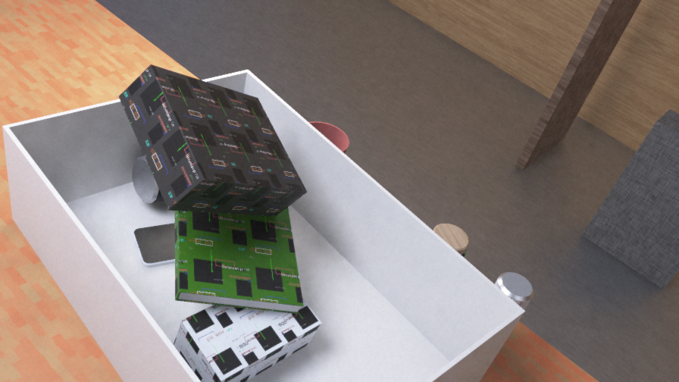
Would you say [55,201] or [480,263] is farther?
[480,263]

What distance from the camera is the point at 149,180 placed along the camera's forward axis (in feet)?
3.298

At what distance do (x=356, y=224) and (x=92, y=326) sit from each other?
40.4 cm

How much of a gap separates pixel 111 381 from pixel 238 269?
20.6cm

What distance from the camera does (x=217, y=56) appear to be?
2858 mm

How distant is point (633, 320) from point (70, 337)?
6.305ft

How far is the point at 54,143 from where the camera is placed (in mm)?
935

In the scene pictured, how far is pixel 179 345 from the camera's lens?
33.05 inches

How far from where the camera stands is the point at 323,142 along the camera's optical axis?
1020 millimetres

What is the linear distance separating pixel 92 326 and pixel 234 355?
0.642 feet

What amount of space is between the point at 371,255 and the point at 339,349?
161mm

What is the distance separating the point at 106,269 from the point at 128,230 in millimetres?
273

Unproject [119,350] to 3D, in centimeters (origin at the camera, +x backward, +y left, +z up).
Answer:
(-79.5, 26.6, -19.3)

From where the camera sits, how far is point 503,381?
0.960 m

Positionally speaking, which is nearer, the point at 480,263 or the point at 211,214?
the point at 211,214

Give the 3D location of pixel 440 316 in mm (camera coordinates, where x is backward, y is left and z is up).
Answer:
(-946, -145, -180)

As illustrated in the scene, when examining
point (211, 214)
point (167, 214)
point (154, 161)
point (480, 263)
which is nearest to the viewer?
point (154, 161)

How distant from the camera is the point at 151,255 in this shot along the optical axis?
0.969 m

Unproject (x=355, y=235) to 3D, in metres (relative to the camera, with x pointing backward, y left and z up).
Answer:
(-1.031, -0.025, -0.069)

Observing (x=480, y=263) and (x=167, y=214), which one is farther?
(x=480, y=263)

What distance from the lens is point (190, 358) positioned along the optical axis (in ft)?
2.716

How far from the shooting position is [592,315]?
2181mm

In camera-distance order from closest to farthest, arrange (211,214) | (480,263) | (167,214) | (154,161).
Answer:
(154,161), (211,214), (167,214), (480,263)
